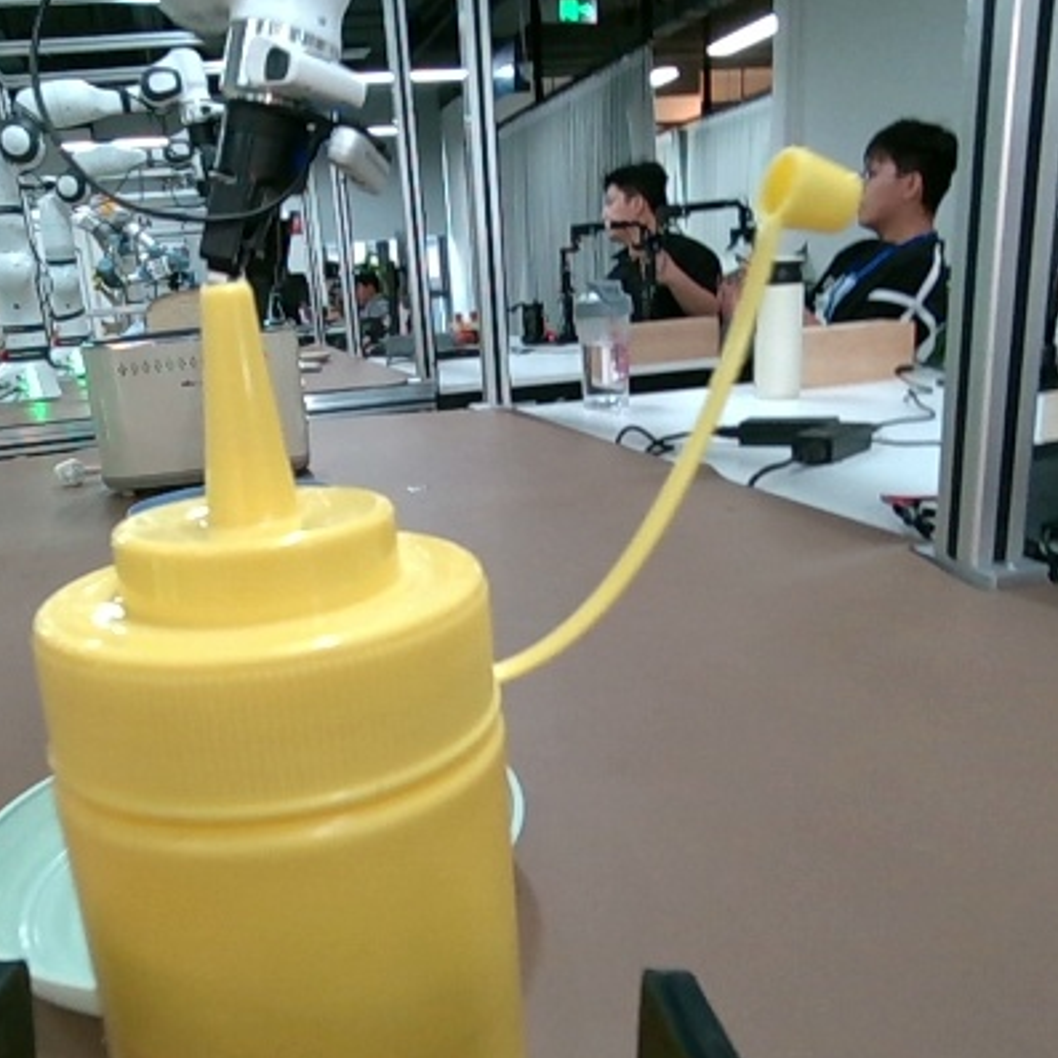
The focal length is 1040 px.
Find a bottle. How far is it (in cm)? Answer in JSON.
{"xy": [275, 707], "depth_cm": 11.0}
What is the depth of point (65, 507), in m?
1.171
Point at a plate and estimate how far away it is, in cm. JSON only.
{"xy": [14, 891], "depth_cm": 35.9}
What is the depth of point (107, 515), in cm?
109.7
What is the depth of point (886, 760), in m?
0.429
